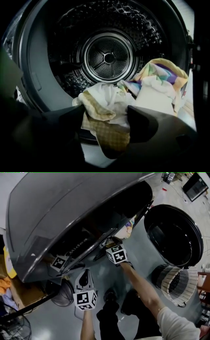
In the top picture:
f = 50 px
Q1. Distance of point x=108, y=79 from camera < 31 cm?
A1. No

